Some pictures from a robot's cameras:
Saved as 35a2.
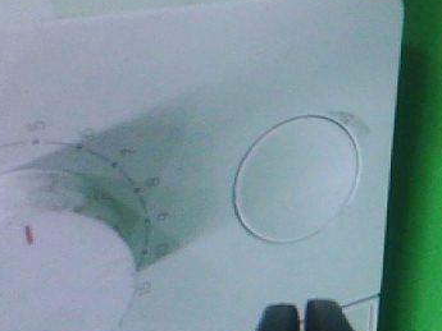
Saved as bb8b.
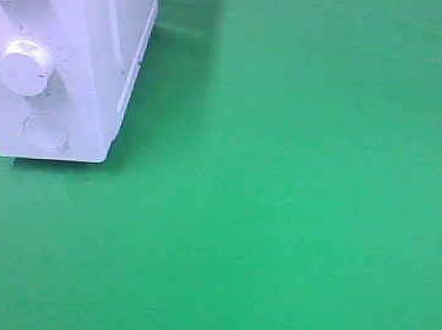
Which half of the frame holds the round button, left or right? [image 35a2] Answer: right
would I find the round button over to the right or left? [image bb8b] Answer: left
